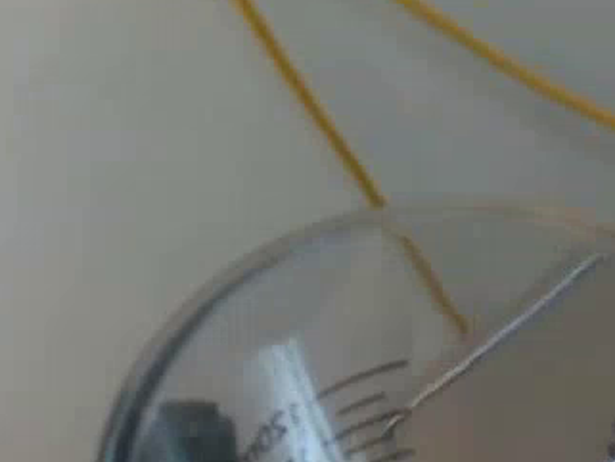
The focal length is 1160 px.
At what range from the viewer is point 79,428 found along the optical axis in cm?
111.0

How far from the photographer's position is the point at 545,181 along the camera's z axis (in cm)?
111.1

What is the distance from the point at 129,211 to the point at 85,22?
173 millimetres

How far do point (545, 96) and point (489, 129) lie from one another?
0.061m

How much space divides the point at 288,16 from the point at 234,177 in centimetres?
15.2

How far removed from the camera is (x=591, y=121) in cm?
112.1

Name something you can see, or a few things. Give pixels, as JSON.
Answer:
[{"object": "measuring glass", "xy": [470, 441]}]

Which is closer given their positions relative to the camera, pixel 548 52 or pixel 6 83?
pixel 6 83

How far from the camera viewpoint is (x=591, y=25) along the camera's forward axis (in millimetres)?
1040

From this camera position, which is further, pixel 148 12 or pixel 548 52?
pixel 548 52

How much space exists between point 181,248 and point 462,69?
0.297 metres

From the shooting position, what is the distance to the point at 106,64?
3.085 feet

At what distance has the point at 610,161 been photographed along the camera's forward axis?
112.0 cm

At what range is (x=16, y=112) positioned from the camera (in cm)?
94.0

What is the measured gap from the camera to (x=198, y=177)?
1.014 m

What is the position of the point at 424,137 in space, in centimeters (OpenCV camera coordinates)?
(10.6, -8.6, 105.4)

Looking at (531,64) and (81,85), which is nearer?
(81,85)

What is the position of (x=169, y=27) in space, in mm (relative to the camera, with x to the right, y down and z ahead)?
(-109, -162, 941)
